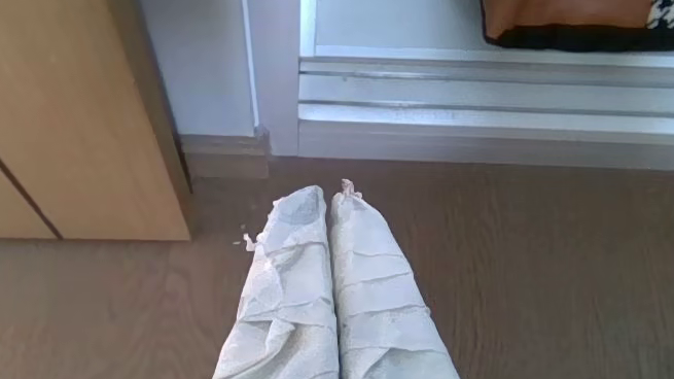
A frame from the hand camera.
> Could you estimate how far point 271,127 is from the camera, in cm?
77.1 cm
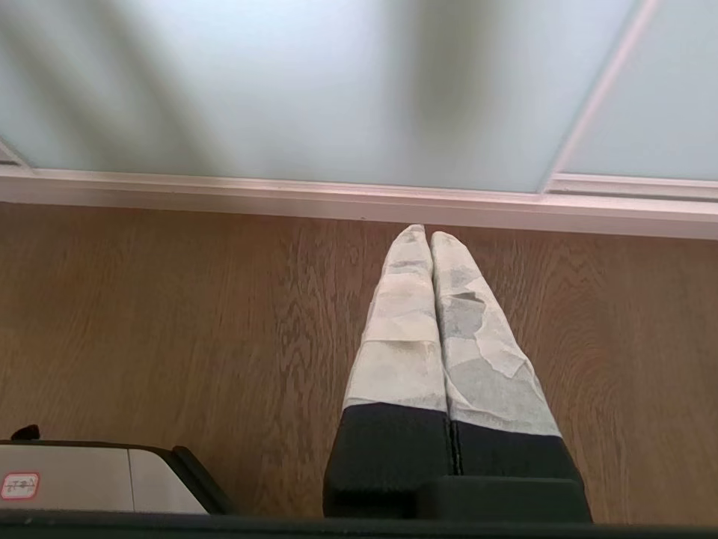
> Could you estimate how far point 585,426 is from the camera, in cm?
68.1 cm
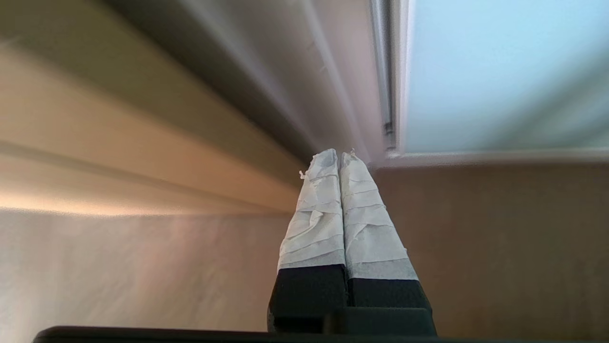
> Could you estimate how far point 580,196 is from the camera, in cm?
70.9 cm
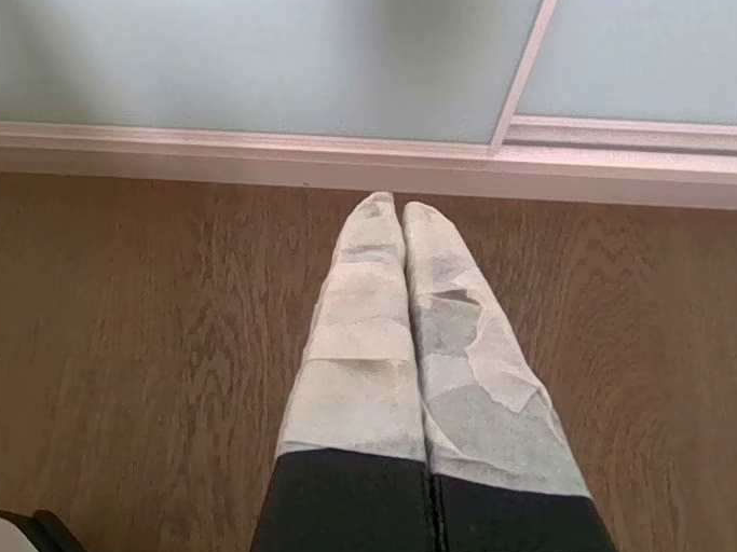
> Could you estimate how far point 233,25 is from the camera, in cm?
58.0 cm
